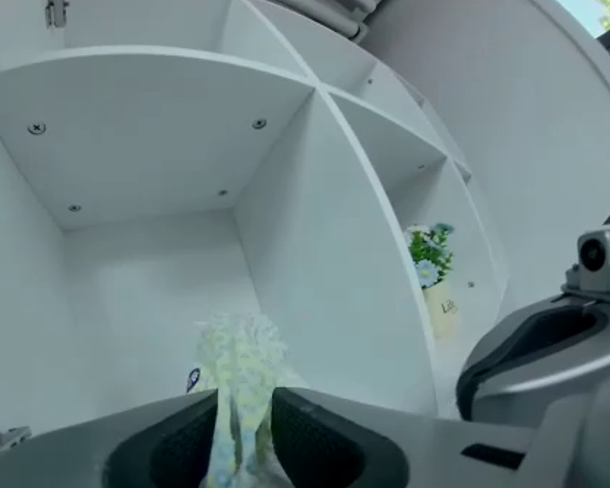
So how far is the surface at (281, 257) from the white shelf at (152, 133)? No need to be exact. About 198 mm
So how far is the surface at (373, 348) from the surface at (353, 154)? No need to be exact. About 168 mm
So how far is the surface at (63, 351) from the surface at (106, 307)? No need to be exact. About 98 mm
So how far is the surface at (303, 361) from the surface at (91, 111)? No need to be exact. About 345 mm
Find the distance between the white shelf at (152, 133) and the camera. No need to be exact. About 172 mm
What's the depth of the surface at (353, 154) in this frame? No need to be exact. About 189 mm
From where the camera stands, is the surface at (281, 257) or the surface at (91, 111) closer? The surface at (91, 111)
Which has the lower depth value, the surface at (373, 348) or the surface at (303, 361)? The surface at (373, 348)
